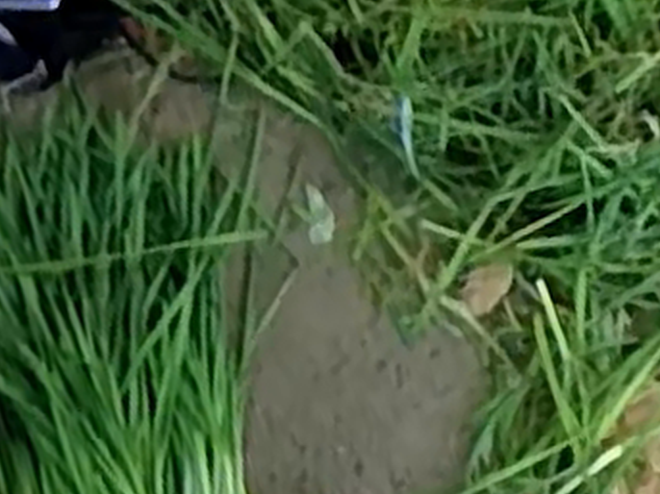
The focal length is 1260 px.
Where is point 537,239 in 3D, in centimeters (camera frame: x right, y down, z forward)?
(15.1, -0.6, 90.9)

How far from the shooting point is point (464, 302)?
91.9cm

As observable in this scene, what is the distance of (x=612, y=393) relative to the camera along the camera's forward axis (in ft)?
2.822

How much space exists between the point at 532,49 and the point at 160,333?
0.335 metres

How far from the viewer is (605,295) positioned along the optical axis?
897 mm

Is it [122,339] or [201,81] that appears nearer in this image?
[122,339]

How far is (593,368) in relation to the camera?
873 millimetres

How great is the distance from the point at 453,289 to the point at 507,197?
0.079 meters

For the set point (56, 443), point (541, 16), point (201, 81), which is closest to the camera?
point (56, 443)

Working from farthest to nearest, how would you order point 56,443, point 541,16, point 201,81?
point 201,81, point 541,16, point 56,443

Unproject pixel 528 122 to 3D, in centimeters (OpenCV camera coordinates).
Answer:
(14.4, -9.1, 91.1)

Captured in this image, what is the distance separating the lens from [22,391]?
2.774 ft

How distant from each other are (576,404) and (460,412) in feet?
0.269

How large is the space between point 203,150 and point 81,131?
9.3 centimetres

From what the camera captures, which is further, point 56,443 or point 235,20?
point 235,20

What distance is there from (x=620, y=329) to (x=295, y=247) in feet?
0.822

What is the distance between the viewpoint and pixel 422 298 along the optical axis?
92.6 cm

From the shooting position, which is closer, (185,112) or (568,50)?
(568,50)

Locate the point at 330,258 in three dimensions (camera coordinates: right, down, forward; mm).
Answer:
(0, 9, 949)

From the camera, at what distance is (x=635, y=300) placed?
2.932 ft

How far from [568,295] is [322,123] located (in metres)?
0.241

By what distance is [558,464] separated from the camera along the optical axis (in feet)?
2.758

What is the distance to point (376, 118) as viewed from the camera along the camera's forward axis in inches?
37.85
